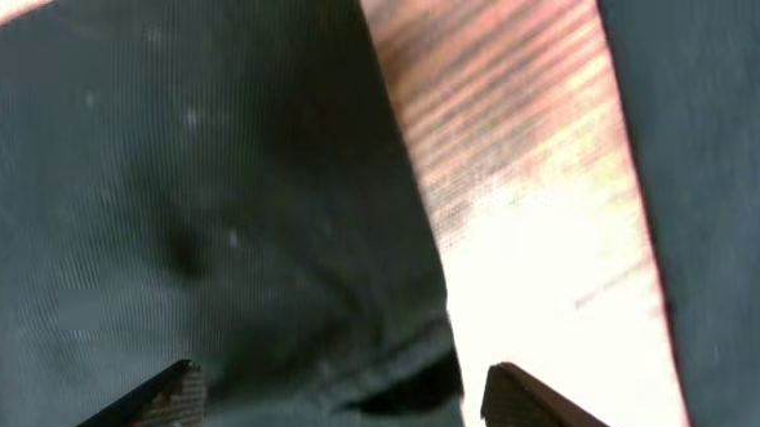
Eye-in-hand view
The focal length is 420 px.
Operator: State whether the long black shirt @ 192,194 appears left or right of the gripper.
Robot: left
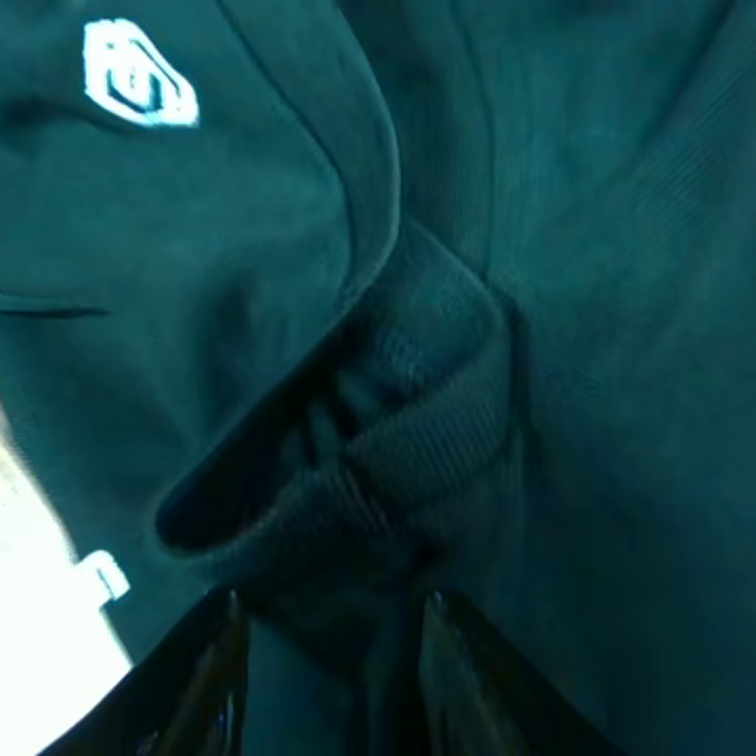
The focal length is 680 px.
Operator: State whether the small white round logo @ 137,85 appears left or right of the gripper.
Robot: left
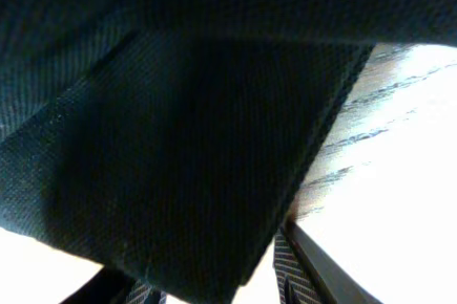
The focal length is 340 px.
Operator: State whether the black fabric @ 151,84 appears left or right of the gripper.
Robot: left
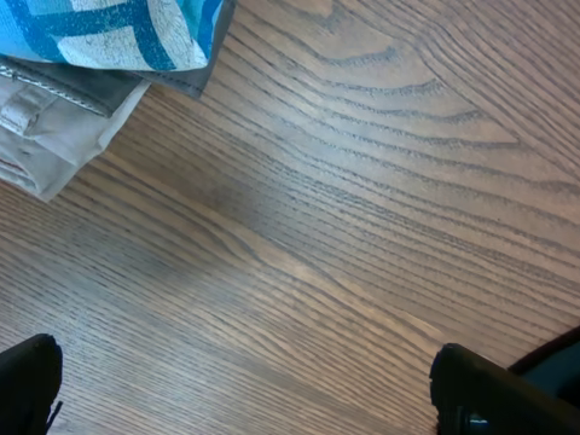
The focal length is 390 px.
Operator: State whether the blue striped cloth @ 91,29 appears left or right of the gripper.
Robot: left
